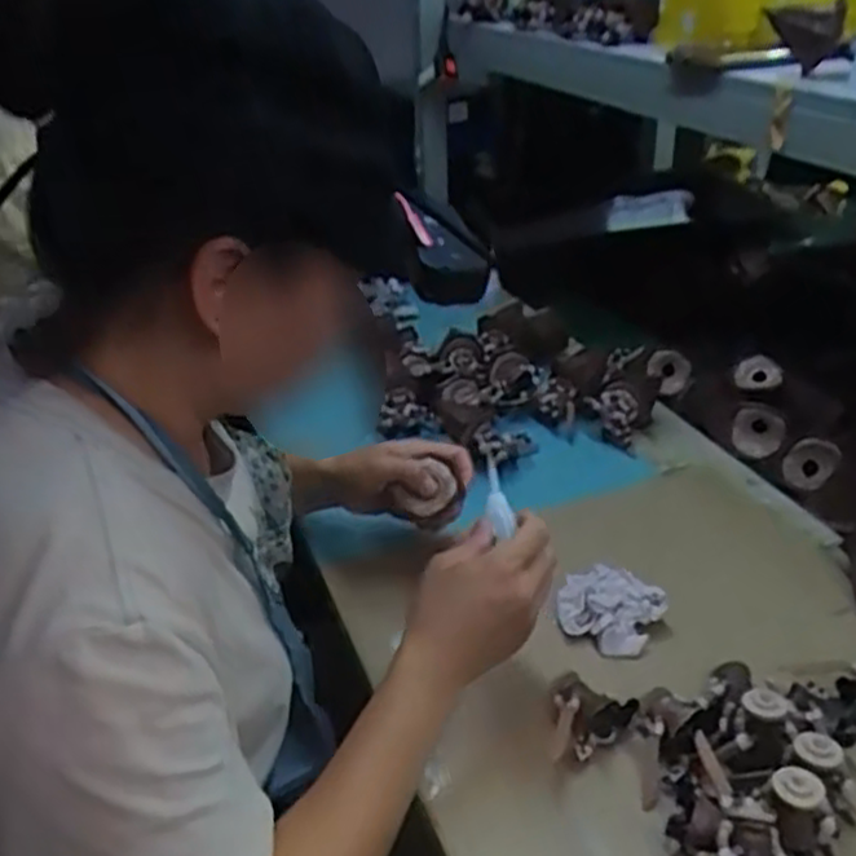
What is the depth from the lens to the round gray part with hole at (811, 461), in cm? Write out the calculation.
Edge pixels: (781, 462), (840, 462)
True span parallel to the image plane ≈ 5.6 cm
Span in pixels = 840 - 781 = 59 px
Focal length ≈ 900 px
Distance from the camera = focal length × true span / span in pixels = 900 × 5.6 / 59 = 85.4 cm
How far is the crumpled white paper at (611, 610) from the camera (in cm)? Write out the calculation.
Edge pixels: (557, 591), (649, 638)
True span parallel to the image plane ≈ 8.2 cm
Span in pixels = √((649 - 557)² + (638 - 591)²) = 103 px
Distance from the camera = focal length × true span / span in pixels = 900 × 8.2 / 103 = 71.7 cm
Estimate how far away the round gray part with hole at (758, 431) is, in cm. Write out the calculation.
Edge pixels: (758, 403), (758, 460)
True span parallel to the image plane ≈ 5.8 cm
Span in pixels = 460 - 403 = 57 px
Distance from the camera = focal length × true span / span in pixels = 900 × 5.8 / 57 = 91.6 cm
